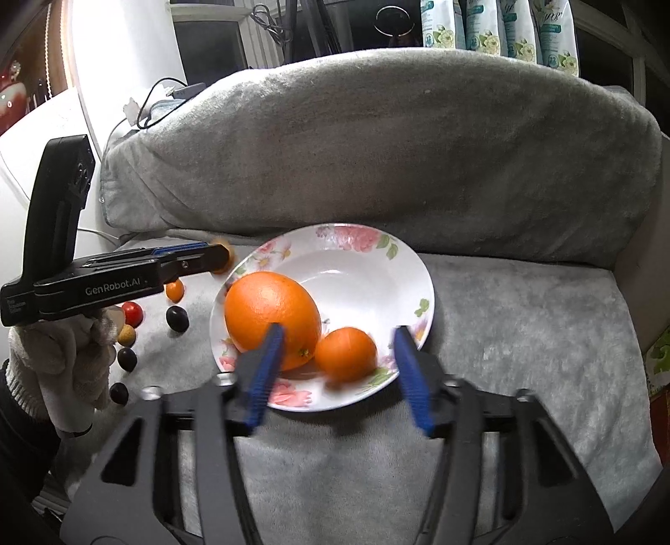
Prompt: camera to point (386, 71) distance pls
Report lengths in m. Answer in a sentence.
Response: Point (386, 71) has a depth from the camera of 0.153 meters.

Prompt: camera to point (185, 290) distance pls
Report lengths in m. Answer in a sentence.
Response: Point (185, 290) has a depth from the camera of 0.275 meters.

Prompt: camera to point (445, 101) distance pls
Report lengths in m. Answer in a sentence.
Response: Point (445, 101) has a depth from the camera of 0.155 meters.

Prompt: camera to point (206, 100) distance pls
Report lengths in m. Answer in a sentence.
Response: Point (206, 100) has a depth from the camera of 0.208 meters.

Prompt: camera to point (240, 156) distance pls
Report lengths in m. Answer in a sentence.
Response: Point (240, 156) has a depth from the camera of 0.228 meters.

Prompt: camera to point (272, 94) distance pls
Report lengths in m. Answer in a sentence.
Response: Point (272, 94) has a depth from the camera of 0.184 meters.

